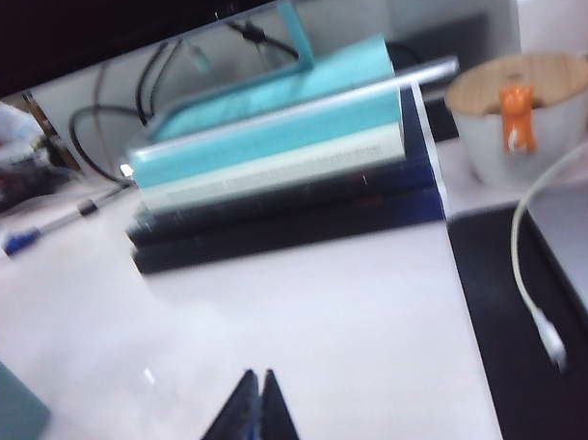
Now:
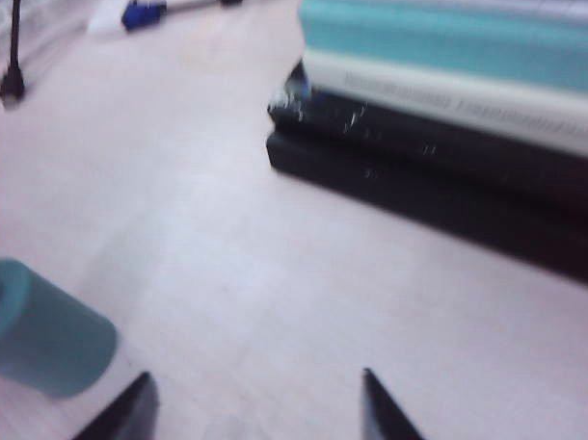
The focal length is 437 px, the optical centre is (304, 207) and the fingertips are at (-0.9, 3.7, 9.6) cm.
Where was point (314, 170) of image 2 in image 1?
[168, 260]
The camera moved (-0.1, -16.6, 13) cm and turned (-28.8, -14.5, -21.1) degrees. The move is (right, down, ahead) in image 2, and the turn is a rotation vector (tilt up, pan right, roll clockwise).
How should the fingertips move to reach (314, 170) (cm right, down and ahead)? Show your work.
Match in image 1: (168, 260)
Lens distortion: small
Without the rotation = (168, 260) rotated by (28.8, 14.5, 21.1) degrees = (308, 2)
Parallax in y = 2 − 170 = -168 px
Pixels from centre = 2 − 207 = -205 px
Depth = (focal length × move down − pixels from centre × move ahead) ÷ parallax = (437 × (-16.6) − (-205) × 13) ÷ (-168) = (-7254.2 − (-2665)) ÷ (-168) = -4589.2 ÷ (-168) = 27.3 cm
Right of the camera = (x − centre x) × depth ÷ focal length = (314 − 304) × 27.3 ÷ 437 = 0.6 cm
Down from the camera = (y − centre y) × depth ÷ focal length = (170 − 207) × 27.3 ÷ 437 = -2.3 cm
Offset = (right, down, depth) − fingertips = (0.6, -2.3, 27.3) − (-0.9, 3.7, 9.6) = (1.5, -6.0, 17.7) cm
Between the fingers? no
